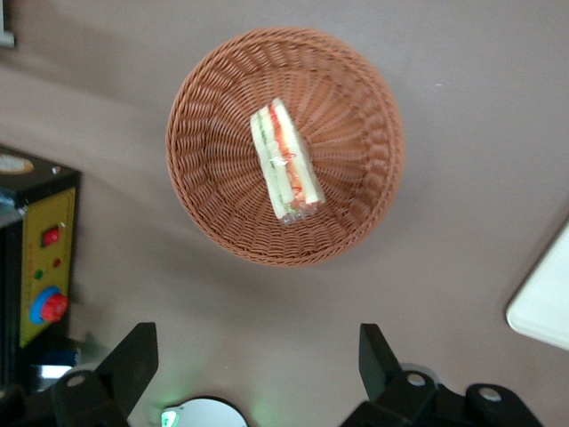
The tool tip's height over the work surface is 339 millimeters.
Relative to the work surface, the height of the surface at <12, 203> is 126 millimeters.
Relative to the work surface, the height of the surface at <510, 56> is 0 millimeters.
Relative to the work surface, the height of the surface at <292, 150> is 86 millimeters.
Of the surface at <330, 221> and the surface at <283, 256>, the surface at <283, 256> is higher.
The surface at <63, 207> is 40 millimeters above the work surface.
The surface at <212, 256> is 0 millimeters above the work surface.
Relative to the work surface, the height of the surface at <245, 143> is 17 millimeters.
